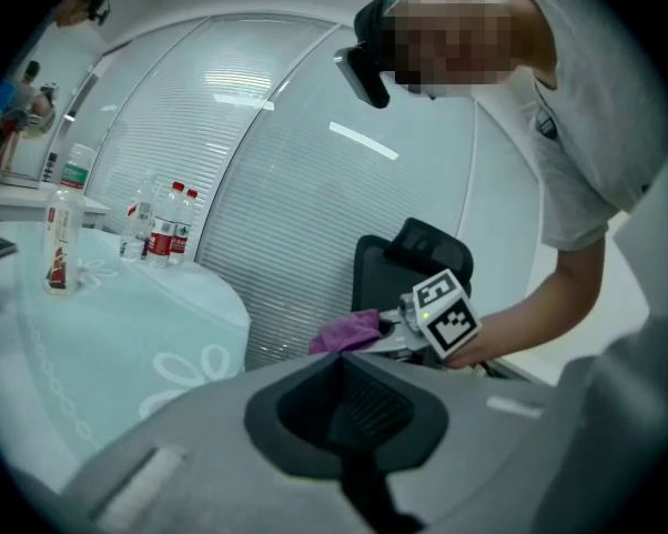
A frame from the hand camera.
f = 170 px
Would you say the surface at column 295, row 124 or the surface at column 452, row 325 is farther from the camera?
=> The surface at column 295, row 124
What's the camera depth reading for the surface at column 319, row 154?
=> 647 mm
Tell me the distance from the viewpoint to the surface at column 249, row 360.
=> 662 mm
